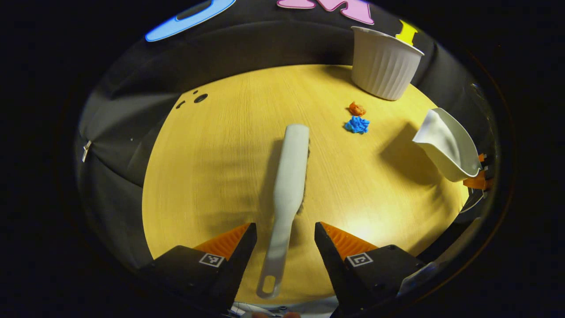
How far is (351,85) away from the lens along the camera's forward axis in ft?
1.050

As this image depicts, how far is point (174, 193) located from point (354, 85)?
0.548 m

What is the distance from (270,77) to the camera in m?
0.359

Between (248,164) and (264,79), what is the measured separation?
310 mm

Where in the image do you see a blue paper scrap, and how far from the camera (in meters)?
[356,125], 0.234 meters

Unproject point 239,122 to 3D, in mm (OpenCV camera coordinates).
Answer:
(-89, -92, 279)

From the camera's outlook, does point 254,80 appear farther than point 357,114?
Yes

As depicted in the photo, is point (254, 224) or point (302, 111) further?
point (302, 111)

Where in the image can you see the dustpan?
[448,148]

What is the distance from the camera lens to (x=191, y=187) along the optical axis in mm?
216

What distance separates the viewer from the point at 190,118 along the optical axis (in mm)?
303

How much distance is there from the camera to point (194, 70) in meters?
0.306

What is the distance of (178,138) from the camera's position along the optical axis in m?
0.274

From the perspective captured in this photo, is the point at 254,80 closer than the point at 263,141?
No

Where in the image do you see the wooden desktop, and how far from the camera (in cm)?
(212,167), 23.1 cm

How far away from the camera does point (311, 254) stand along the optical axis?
6.12 inches

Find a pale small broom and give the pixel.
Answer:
(289, 176)

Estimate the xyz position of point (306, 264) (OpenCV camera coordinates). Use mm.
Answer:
(34, 167, 148)

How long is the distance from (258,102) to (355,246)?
0.345 m

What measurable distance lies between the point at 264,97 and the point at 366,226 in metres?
0.367

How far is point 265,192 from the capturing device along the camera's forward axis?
204 millimetres
